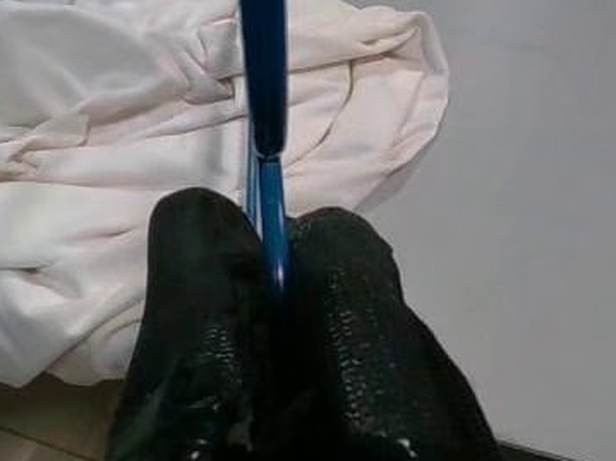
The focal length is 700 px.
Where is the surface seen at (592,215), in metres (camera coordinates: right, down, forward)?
(0.097, -0.006, 0.250)

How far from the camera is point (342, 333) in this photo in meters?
0.067

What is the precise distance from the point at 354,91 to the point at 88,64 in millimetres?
103

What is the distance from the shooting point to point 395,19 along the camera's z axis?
12.21 inches

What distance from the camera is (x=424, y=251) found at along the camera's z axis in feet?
0.749

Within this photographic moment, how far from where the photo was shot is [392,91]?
28.2 centimetres

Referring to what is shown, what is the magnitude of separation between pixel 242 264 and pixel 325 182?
16.4 centimetres

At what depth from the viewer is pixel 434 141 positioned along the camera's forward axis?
272 millimetres

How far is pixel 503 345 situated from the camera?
20.4cm

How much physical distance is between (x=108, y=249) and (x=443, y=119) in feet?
0.489

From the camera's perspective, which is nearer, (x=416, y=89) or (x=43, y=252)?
(x=43, y=252)

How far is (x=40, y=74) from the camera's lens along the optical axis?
0.236 meters

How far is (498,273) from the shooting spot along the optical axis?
0.737ft

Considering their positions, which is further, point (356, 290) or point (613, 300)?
point (613, 300)

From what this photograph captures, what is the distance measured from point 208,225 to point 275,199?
11mm

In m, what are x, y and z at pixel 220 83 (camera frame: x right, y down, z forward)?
(-0.032, -0.055, 0.253)

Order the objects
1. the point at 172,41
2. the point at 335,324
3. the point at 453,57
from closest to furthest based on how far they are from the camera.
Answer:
the point at 335,324 → the point at 172,41 → the point at 453,57

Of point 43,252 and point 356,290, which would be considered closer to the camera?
point 356,290

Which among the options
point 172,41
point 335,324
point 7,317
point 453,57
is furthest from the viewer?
point 453,57

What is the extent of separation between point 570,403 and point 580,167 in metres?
0.109

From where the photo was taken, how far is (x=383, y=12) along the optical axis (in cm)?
31.2

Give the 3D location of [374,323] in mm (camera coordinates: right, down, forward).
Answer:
(6, 9, 68)

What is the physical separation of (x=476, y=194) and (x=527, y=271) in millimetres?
37
